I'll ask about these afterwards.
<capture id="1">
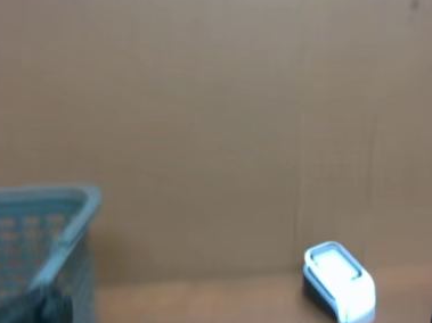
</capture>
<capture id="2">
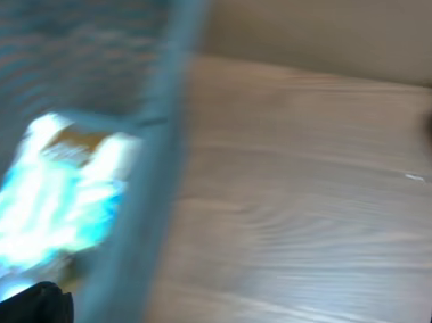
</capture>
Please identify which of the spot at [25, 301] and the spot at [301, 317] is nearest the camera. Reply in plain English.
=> The spot at [25, 301], I think.
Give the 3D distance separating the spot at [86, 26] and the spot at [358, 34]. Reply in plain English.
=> Roughly 38 cm in a straight line.
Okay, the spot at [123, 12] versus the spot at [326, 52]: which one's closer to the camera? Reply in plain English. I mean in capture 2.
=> It looks like the spot at [123, 12] is nearer.
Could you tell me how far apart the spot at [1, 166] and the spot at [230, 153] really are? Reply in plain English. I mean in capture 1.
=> Straight line: 42 cm.
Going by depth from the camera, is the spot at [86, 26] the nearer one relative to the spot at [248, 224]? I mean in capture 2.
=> yes
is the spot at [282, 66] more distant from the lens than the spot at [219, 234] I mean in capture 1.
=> no
